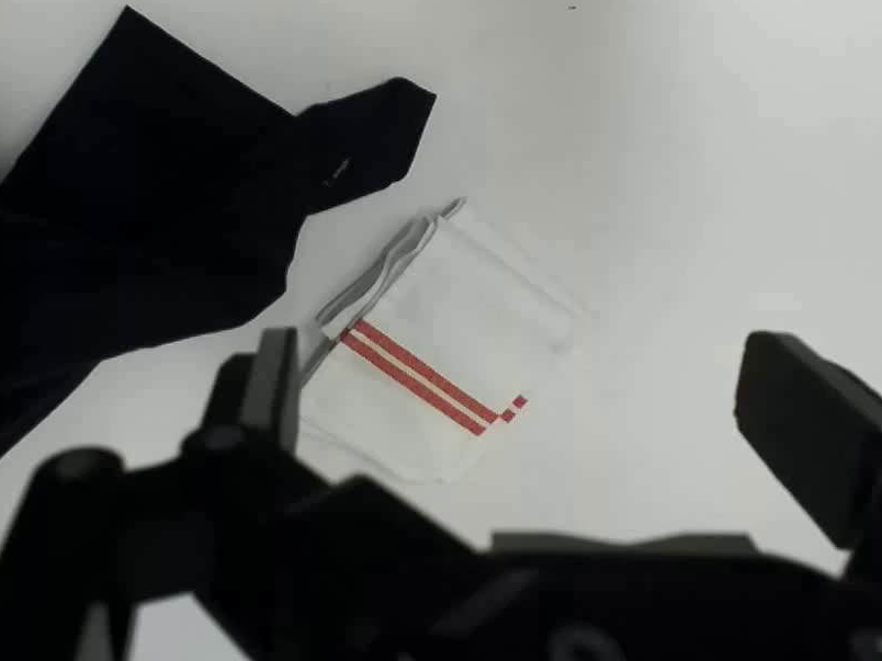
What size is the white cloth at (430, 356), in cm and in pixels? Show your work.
Physical size ≈ 18.9 cm
Endpoints: (343, 443), (528, 260)
Size in pixels = √((528 − 343)² + (443 − 260)²) = 260 px
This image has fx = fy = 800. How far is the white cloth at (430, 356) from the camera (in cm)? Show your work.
Distance = focal length × physical size / size in pixels = 800 × 18.9 / 260 = 58.2 cm
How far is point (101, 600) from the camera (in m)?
0.087
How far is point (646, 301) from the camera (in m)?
0.576
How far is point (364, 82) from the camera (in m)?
0.498
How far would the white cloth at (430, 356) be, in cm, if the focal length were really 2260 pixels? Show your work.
Distance = focal length × physical size / size in pixels = 2260 × 18.9 / 260 = 164.3 cm
